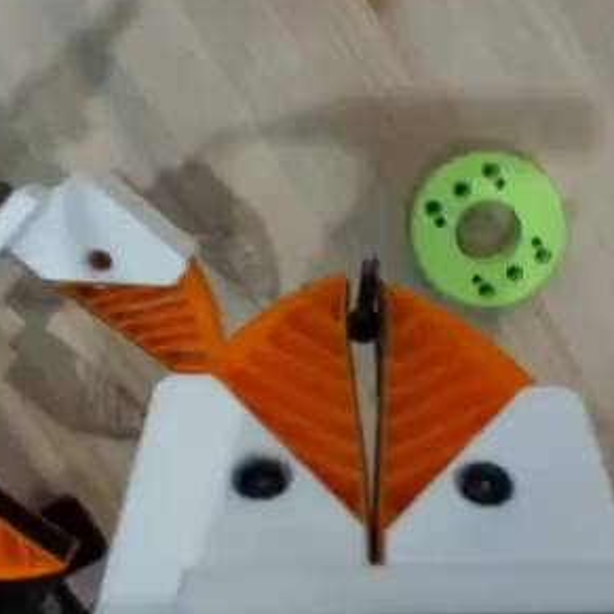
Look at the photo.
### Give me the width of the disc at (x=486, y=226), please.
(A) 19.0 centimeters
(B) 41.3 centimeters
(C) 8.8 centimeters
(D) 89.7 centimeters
(C)

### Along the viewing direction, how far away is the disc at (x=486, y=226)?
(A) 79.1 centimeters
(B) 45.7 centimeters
(B)

